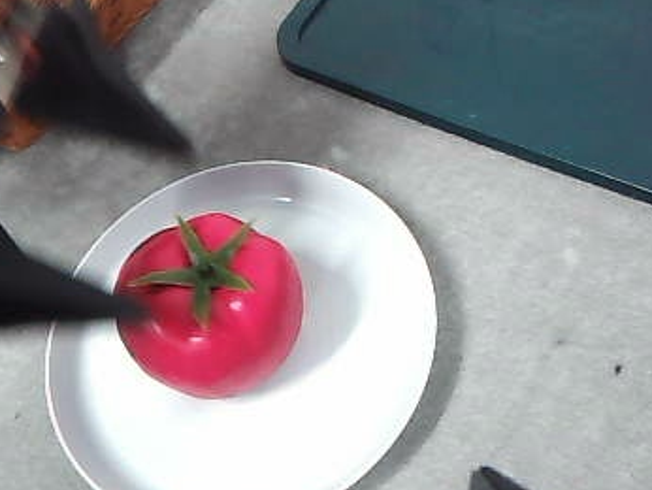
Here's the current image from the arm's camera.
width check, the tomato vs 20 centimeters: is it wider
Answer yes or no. No
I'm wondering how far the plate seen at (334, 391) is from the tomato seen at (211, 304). Approx. 7.6 centimeters
